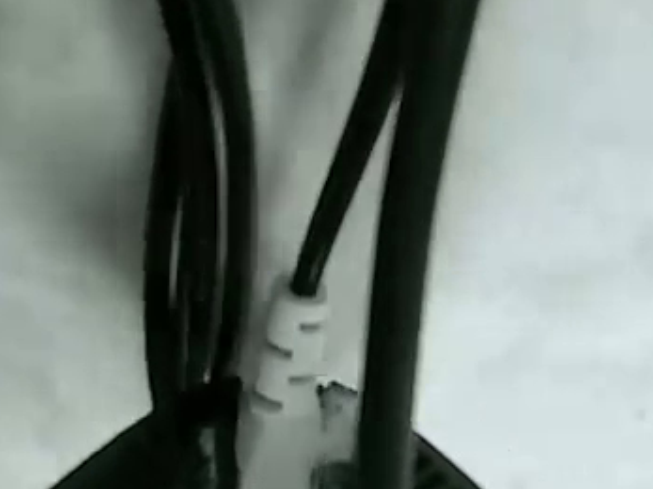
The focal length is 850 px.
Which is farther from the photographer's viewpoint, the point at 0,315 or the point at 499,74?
the point at 0,315

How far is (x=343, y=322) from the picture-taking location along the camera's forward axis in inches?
4.87

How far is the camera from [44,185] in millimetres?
114

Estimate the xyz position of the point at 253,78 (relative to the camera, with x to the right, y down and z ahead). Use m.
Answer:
(-0.009, -0.020, 0.104)

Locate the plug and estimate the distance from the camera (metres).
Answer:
(270, 473), 0.113 metres

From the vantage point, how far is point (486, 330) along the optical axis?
0.12 m

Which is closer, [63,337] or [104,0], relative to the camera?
[104,0]

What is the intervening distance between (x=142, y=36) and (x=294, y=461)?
0.06m

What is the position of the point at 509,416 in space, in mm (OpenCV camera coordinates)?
(28, 27, 132)

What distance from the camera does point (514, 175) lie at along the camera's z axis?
11.0 centimetres

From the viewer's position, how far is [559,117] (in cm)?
10.5

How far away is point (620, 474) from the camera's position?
138 mm

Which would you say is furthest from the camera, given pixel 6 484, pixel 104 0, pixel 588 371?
pixel 6 484

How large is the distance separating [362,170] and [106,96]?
0.03 metres

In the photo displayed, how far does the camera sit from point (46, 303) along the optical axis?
125 mm

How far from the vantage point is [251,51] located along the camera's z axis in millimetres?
103

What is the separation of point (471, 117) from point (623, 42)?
0.061 ft

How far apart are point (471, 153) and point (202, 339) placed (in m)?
0.04
